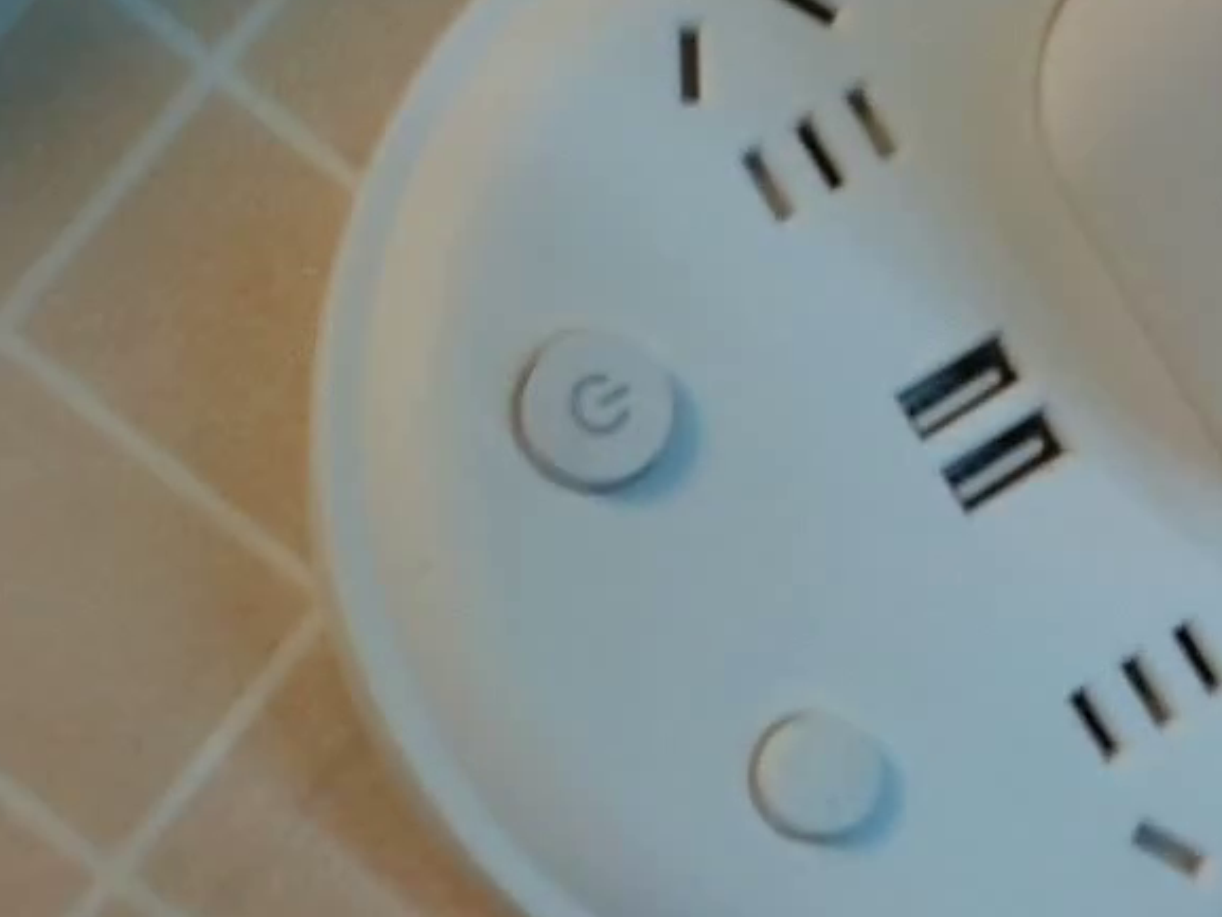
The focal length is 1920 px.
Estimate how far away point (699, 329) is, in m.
0.181
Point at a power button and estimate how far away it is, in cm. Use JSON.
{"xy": [598, 392], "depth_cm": 17.8}
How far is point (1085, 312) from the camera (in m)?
0.185
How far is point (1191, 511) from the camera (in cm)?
18.5
